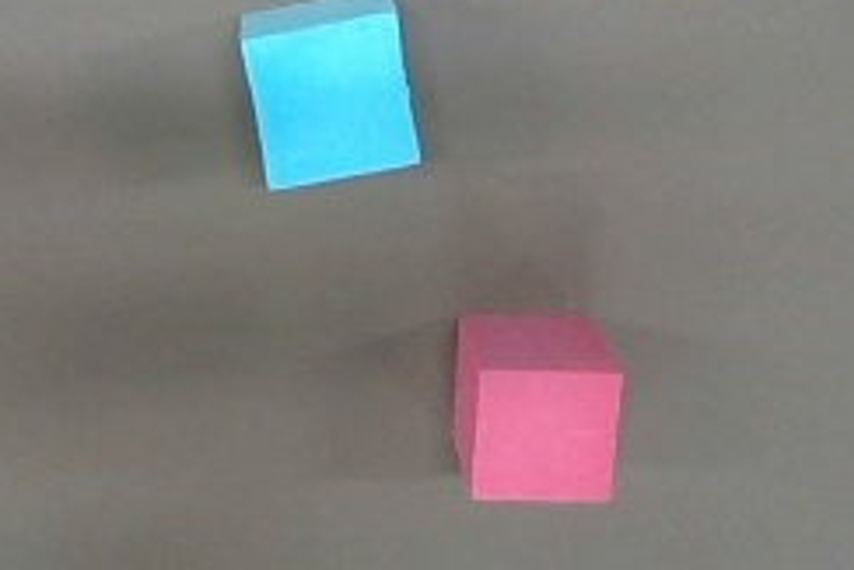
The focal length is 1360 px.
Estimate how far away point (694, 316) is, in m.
0.601
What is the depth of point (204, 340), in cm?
60.2
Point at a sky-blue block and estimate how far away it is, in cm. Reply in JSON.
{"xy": [327, 78], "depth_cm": 50.4}
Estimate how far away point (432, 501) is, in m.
0.626
